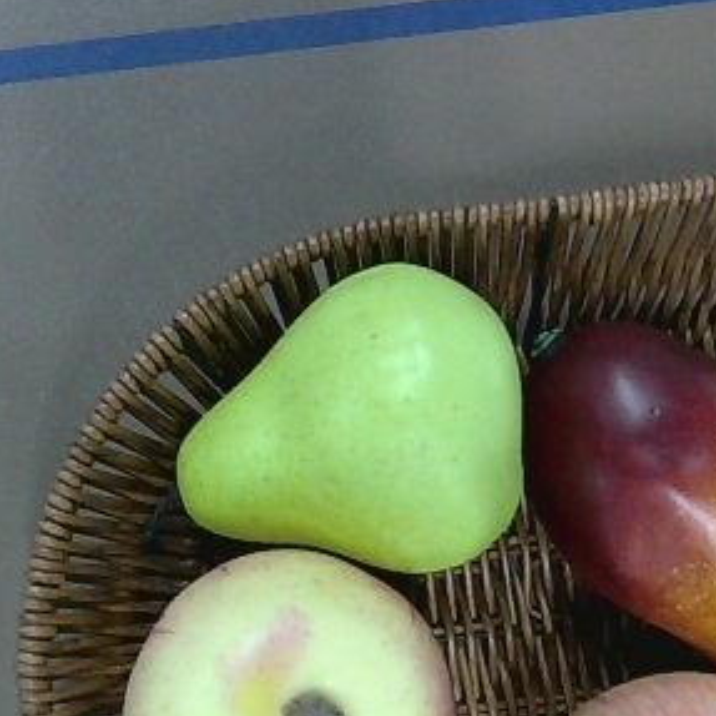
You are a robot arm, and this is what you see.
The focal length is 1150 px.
Determine the physical width of the green pear. Measure in mm.
=> 71 millimeters
